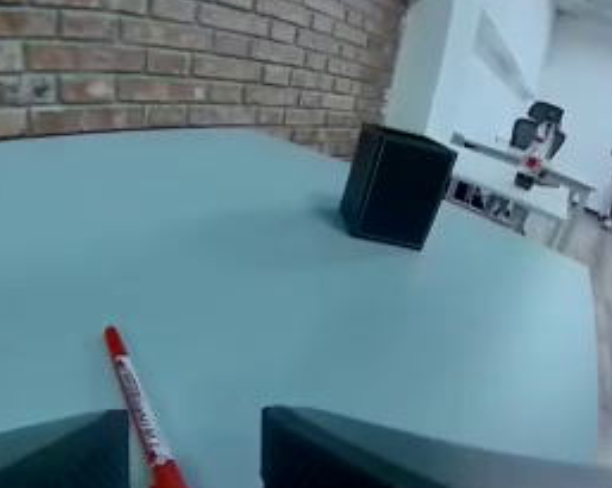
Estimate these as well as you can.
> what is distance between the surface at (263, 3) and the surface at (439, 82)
0.88 m
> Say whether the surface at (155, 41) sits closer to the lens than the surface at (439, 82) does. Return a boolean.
True
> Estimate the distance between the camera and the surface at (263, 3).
0.78 m
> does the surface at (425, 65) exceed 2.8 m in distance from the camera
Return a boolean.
False
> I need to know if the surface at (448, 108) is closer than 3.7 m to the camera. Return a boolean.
True
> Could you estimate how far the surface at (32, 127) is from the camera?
0.48 m
